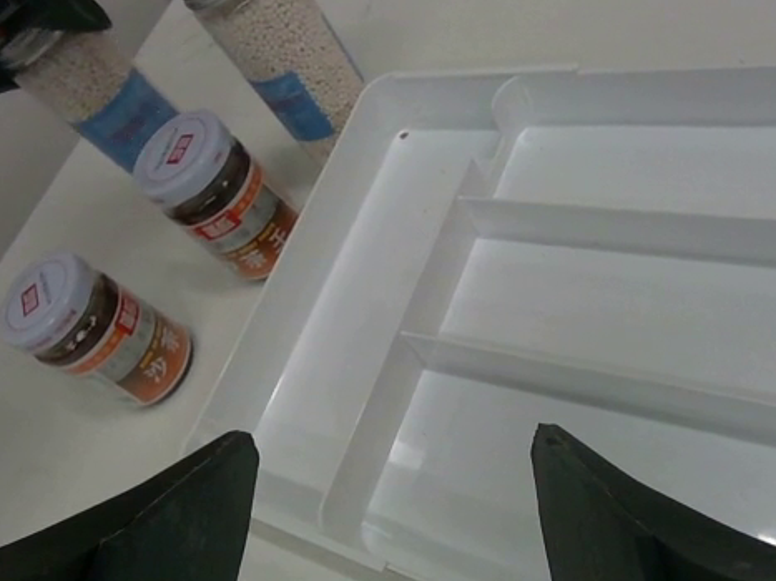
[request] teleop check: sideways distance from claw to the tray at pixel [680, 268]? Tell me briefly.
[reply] Should be 13 centimetres to the right.
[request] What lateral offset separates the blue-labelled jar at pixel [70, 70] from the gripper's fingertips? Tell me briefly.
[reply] Best guess: 19 centimetres to the left.
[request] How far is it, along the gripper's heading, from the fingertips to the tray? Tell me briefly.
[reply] Roughly 15 centimetres.
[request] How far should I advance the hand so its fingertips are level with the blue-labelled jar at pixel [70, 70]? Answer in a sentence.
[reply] I'd say 28 centimetres.
